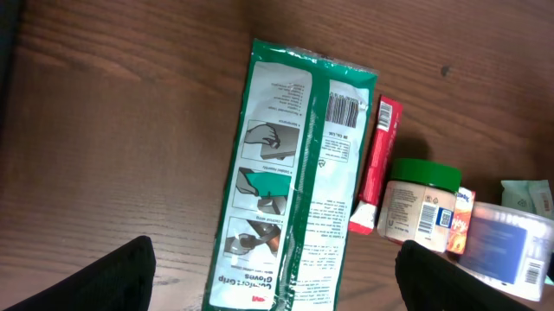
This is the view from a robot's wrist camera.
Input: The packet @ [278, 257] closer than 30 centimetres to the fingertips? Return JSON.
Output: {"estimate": true}
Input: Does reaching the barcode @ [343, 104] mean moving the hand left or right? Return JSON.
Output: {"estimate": "right"}
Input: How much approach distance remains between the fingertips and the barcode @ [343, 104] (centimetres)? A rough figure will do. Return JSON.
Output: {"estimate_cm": 22}
